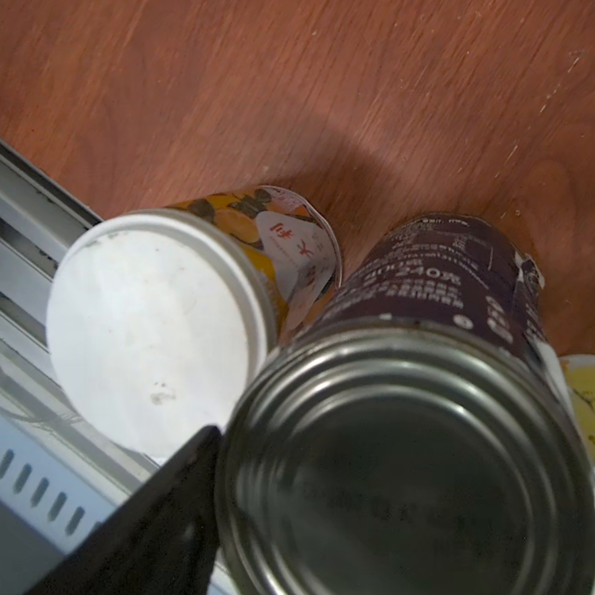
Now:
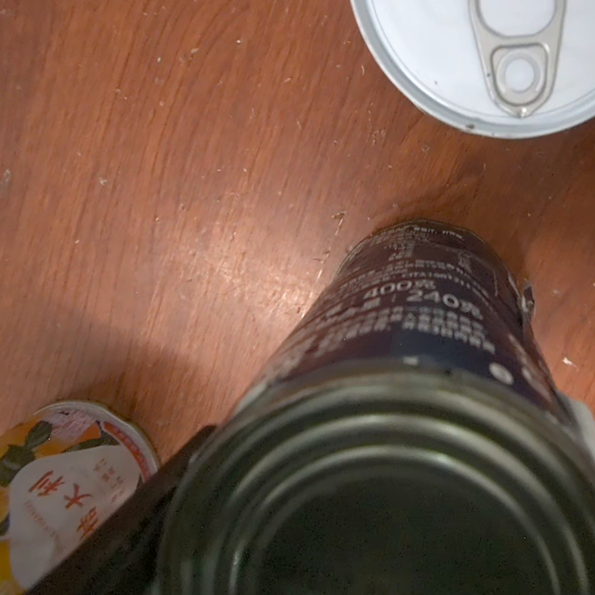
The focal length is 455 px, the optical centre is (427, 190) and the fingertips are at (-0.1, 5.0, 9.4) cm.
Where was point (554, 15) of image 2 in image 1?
out of view
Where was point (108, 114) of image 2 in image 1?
out of view
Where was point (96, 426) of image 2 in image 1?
[303, 208]
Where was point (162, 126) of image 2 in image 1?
out of view
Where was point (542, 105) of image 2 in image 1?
out of view
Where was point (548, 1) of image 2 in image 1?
out of view
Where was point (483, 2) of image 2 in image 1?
out of view
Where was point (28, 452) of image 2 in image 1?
[260, 204]
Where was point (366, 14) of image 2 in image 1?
out of view
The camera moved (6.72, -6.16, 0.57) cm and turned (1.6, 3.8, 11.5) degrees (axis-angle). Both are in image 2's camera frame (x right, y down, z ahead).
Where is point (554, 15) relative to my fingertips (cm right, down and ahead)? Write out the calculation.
In image 1: out of view, so can't triangulate
Depth ≈ 10.2 cm
Right of the camera ≈ 2.9 cm
Down from the camera ≈ -3.7 cm
From the fingertips = (right, down, depth) - fingertips = (2.9, -3.7, 10.2) - (-0.1, 5.0, 9.4) = (3.0, -8.7, 0.8) cm
Between the fingers? no
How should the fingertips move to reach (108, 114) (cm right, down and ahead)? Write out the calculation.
In image 1: out of view, so can't triangulate
Depth ≈ 17.0 cm
Right of the camera ≈ -11.9 cm
Down from the camera ≈ -2.6 cm
From the fingertips = (right, down, depth) - fingertips = (-11.9, -2.6, 17.0) - (-0.1, 5.0, 9.4) = (-11.8, -7.6, 7.6) cm
Between the fingers? no
